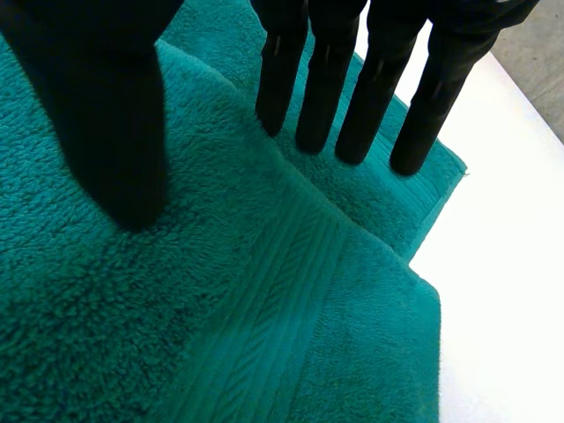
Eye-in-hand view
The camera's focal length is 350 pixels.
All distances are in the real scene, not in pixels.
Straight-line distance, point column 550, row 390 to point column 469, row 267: 7.8cm.
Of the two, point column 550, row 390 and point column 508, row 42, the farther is point column 508, row 42.
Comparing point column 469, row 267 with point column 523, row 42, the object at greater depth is point column 523, row 42.
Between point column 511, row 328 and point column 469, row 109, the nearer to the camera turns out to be point column 511, row 328.
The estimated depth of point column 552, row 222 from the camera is 32.1cm.
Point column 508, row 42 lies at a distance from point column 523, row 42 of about 2.1cm.
